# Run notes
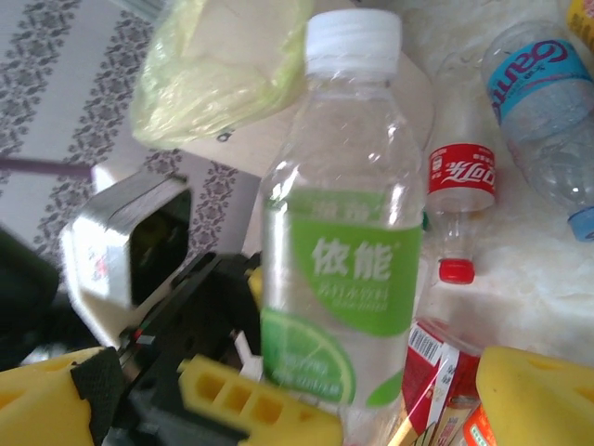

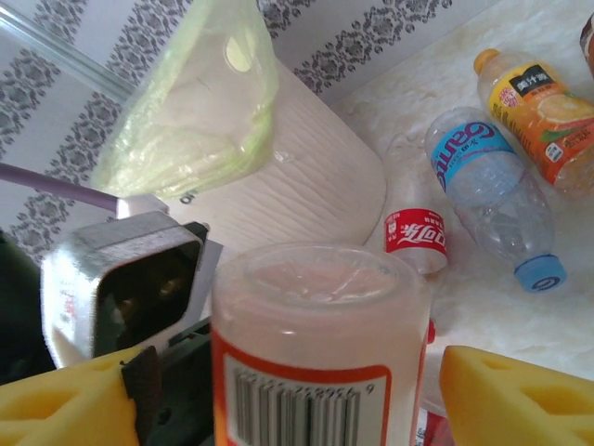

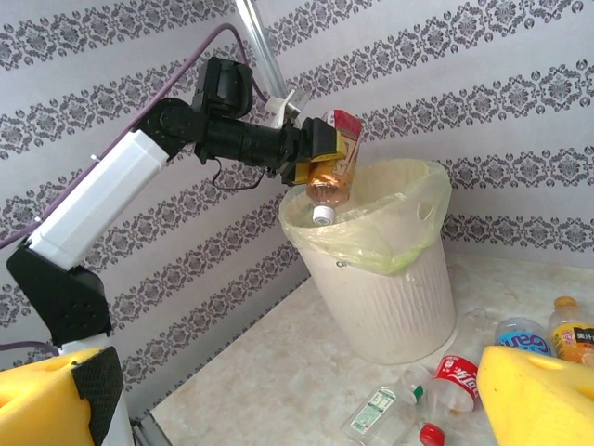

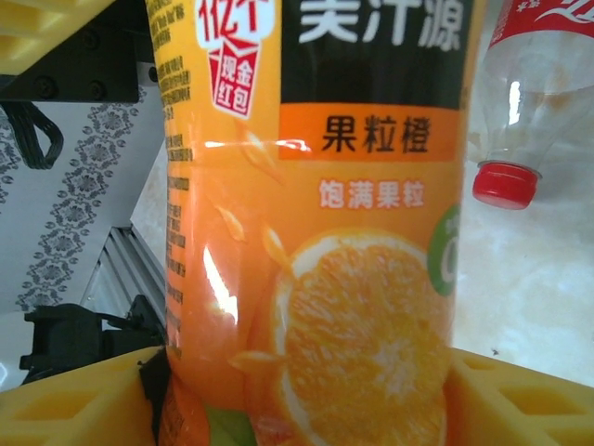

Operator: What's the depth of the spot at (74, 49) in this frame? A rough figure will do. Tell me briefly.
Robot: It's 11 cm away.
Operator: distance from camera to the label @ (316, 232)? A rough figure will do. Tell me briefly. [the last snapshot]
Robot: 5 cm, roughly.
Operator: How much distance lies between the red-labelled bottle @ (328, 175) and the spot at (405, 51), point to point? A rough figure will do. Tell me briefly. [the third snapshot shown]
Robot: Approximately 38 cm.
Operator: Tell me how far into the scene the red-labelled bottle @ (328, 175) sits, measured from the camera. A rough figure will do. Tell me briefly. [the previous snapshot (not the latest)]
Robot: Maybe 51 cm.
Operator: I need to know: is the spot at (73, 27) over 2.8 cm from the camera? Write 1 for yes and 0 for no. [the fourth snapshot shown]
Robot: 1
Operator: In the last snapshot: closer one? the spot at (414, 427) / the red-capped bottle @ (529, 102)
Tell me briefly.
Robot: The closer one is the spot at (414, 427).
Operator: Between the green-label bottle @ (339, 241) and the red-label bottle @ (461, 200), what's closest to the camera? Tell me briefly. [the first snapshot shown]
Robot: The green-label bottle, by the look of it.
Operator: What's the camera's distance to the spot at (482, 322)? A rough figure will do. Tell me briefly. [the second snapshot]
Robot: Roughly 33 cm.
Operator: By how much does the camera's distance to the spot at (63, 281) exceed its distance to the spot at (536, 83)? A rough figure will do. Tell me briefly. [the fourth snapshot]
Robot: It's 47 cm deeper.
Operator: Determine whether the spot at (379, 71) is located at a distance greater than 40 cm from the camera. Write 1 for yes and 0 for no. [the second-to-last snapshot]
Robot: 1
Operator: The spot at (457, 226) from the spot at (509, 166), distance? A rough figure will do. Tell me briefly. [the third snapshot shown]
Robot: Best guess: 19 cm.
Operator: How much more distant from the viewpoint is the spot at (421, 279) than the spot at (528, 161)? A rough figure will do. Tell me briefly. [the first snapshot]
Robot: 11 cm, approximately.
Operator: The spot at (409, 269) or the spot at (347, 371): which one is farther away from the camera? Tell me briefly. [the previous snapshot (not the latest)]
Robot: The spot at (347, 371) is deeper.
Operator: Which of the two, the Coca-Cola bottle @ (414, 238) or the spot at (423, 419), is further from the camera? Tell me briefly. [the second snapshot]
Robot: The Coca-Cola bottle @ (414, 238) is the more distant one.
